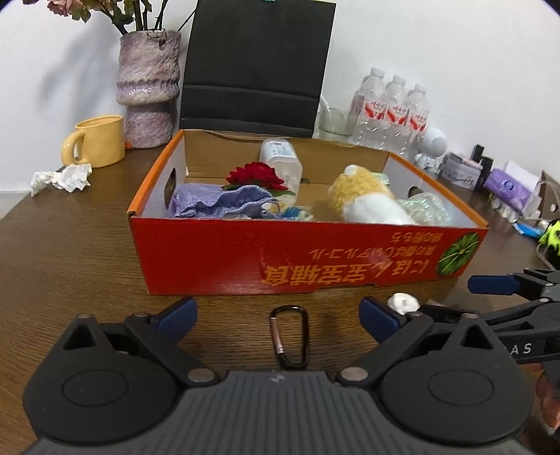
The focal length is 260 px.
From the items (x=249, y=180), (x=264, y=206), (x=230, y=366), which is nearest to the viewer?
(x=230, y=366)

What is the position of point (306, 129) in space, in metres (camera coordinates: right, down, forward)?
(0.052, -0.197, 0.460)

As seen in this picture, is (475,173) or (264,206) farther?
(475,173)

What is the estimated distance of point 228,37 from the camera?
357 mm

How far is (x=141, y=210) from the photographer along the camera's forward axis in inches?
5.96

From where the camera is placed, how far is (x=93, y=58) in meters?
0.395

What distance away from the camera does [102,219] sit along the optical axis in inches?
9.66

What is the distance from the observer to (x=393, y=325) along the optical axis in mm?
100

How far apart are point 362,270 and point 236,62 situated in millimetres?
404

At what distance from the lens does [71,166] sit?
29.9cm

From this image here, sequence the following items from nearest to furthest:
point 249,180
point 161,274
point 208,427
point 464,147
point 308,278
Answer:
point 208,427
point 161,274
point 308,278
point 249,180
point 464,147

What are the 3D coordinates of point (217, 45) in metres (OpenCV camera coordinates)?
(-0.107, -0.332, 0.361)

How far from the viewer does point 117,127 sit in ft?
1.169

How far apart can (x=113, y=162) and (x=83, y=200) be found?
13.4 centimetres

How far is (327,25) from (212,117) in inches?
10.69

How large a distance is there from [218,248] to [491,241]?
460 millimetres

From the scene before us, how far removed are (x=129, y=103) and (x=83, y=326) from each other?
18.16 inches

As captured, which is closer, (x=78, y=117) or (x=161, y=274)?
(x=161, y=274)

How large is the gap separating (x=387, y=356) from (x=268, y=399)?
0.039 meters

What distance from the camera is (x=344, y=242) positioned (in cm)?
17.4

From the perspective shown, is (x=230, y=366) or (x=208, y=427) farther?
(x=230, y=366)

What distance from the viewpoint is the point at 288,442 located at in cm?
3.8

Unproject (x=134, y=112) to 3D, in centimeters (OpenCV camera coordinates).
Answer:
(-27.5, -23.3, 40.7)
